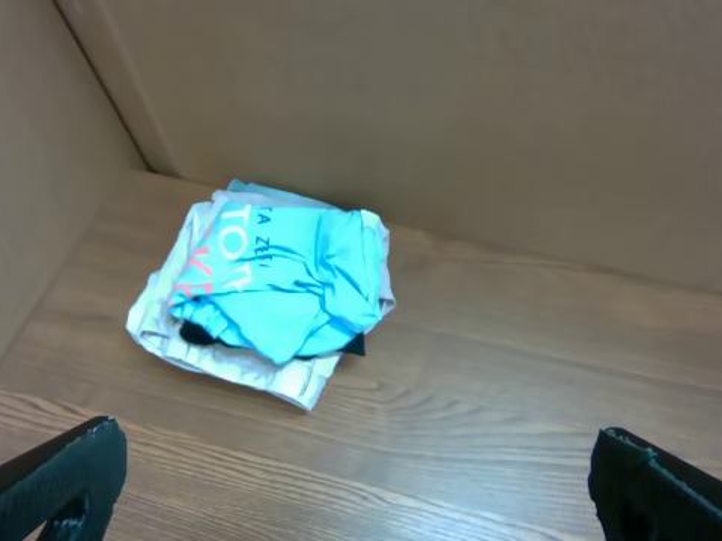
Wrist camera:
What's the camera's distance to the bunched pale beige garment at (232, 361) (centimetres)? Roughly is fine.
Answer:
55
need distance the bunched pale beige garment at (232, 361) to point (32, 77)
Measure in centimetres. Roughly is fine.
Answer:
40
Would you say point (697, 242) lies more than 90 cm from where the camera is?
Answer:
No.
Using depth, how far is point (75, 179) from point (525, 158) (centimetres)? Roughly is fine.
Answer:
59
More than 100 cm between the camera and point (56, 266)?
Answer:
No.
How far is point (310, 200) from where the picture was taken (centimetres)? Roughly is fine.
Answer:
72
So how far away from us is point (158, 326) in this picture (centimetres)? Roughly is fine.
Answer:
55
what depth is point (32, 77) at
Measure in centimetres. Roughly is fine.
Answer:
55
